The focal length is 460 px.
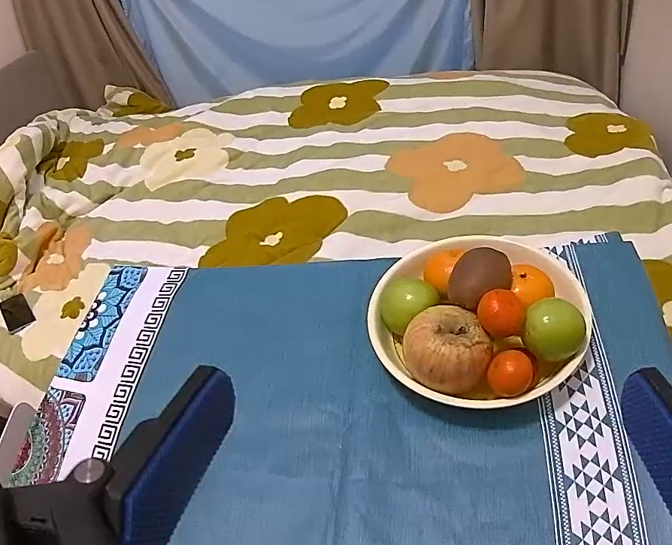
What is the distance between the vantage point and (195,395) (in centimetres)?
10.2

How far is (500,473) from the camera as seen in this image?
1.028 feet

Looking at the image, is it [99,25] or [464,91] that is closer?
[464,91]

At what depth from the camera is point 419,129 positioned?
105.8 cm

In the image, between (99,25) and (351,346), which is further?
(99,25)

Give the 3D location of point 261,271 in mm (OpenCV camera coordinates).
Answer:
(-87, -1, 536)

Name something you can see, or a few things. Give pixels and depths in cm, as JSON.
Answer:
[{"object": "teal cloth", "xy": [348, 516], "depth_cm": 31.5}, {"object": "brown kiwi", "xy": [479, 275], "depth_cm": 36.3}, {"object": "cream bowl", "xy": [393, 362], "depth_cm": 37.6}, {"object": "large russet apple", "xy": [446, 350], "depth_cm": 32.7}]

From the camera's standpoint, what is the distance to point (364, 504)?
0.320 metres

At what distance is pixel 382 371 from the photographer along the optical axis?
404mm

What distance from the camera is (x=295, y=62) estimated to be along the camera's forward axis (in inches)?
61.93

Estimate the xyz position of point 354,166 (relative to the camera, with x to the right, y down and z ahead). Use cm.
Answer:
(3.7, -23.2, 99.3)

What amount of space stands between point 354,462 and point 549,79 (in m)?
1.261

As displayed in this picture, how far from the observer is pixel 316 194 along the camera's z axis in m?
0.937

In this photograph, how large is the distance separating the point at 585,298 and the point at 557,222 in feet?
1.424

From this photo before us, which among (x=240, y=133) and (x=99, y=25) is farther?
(x=99, y=25)

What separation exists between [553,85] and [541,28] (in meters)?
0.274

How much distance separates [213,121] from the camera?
50.22 inches

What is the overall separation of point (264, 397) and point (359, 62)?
4.740ft
